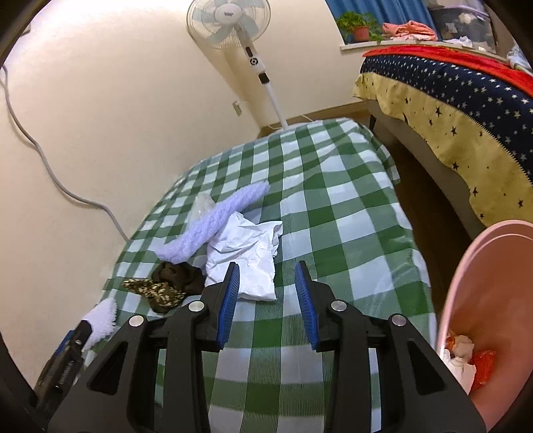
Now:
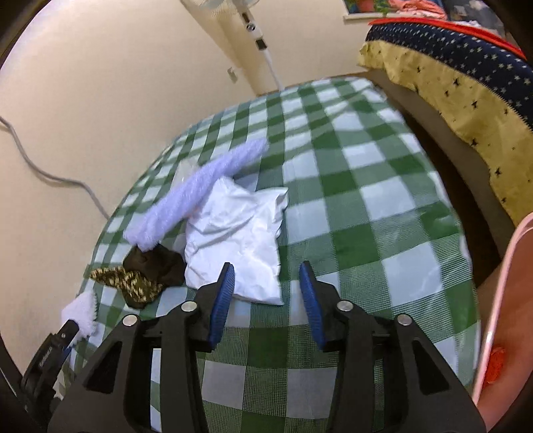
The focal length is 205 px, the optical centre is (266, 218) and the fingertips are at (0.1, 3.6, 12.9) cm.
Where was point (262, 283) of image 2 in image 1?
[262, 284]
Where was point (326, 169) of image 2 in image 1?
[313, 205]
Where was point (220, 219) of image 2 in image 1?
[233, 243]
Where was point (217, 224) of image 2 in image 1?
[231, 246]
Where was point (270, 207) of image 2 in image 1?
[269, 233]
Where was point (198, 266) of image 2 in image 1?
[216, 277]
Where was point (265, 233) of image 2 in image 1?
[266, 251]
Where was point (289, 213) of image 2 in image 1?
[284, 238]
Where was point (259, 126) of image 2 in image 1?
[262, 166]
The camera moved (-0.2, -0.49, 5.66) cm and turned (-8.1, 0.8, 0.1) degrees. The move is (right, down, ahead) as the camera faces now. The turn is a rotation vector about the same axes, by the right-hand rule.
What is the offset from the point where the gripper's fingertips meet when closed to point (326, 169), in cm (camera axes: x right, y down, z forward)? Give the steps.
Match in image 1: (313, 205)
Lens distortion: too large to triangulate
Depth by eye ≈ 16.5 cm
Right of the camera ≈ 5.1 cm
Down from the camera ≈ -4.2 cm
From the fingertips = (right, down, depth) - fingertips = (5.1, -4.2, 16.5) - (0.1, 3.6, 12.9) = (5.0, -7.8, 3.6) cm
Between the fingers? no
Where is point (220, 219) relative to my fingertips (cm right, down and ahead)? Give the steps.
Match in image 1: (233, 243)
Lens distortion: too large to triangulate
Depth by eye ≈ 14.3 cm
Right of the camera = (x - centre x) * depth / focal length = (220 - 266) * 14.3 / 205 = -3.2 cm
Down from the camera = (y - centre y) * depth / focal length = (219 - 218) * 14.3 / 205 = 0.1 cm
From the fingertips = (right, down, depth) - fingertips = (-3.2, 0.1, 14.3) - (0.1, 3.6, 12.9) = (-3.3, -3.5, 1.4) cm
Between the fingers? no
